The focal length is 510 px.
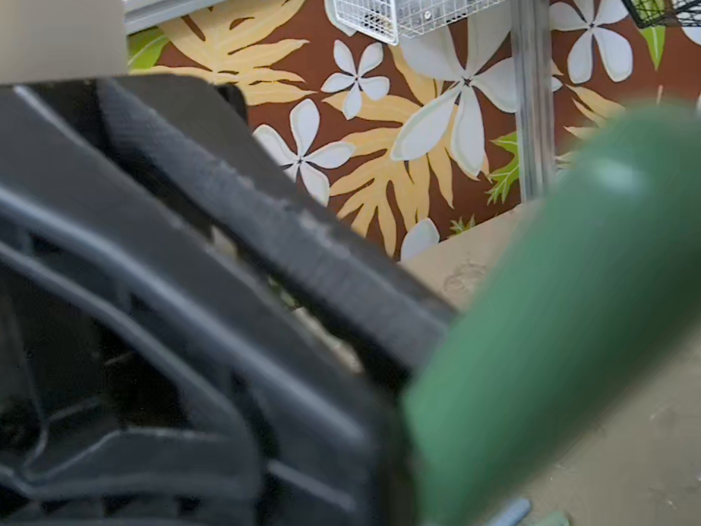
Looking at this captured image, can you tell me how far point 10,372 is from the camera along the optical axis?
0.073 m

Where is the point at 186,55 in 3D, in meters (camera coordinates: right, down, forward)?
(-0.199, -0.232, 0.591)

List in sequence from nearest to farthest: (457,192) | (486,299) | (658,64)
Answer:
(486,299) → (658,64) → (457,192)

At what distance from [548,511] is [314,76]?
1.703ft

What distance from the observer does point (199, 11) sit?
1.907 ft

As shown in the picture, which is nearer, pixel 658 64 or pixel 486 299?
pixel 486 299

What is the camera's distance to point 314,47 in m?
0.656

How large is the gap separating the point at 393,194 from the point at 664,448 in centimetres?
45.4

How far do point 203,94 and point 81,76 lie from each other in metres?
0.024

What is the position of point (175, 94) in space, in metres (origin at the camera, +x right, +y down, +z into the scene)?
(-0.031, -0.028, 0.086)

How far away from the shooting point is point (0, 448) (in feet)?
0.241

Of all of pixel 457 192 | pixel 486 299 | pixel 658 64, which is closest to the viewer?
pixel 486 299

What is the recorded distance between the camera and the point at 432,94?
75.5cm

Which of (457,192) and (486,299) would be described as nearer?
(486,299)

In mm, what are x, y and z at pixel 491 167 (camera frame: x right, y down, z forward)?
(215, -142, 849)

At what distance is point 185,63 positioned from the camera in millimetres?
595

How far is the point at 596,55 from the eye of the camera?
0.705 m

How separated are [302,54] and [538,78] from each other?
0.360 metres

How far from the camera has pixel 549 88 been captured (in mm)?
797

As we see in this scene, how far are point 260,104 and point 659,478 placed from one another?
1.784 ft

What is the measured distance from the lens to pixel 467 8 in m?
0.545

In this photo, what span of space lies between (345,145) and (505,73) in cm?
26.7
